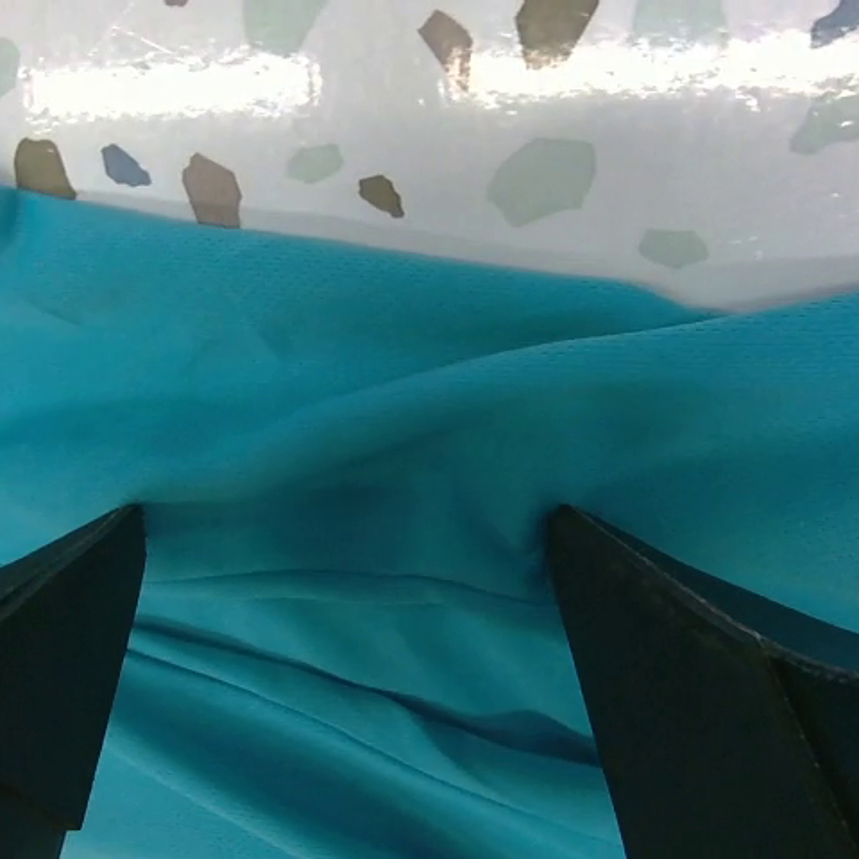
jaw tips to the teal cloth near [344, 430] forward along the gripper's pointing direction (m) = 0.012
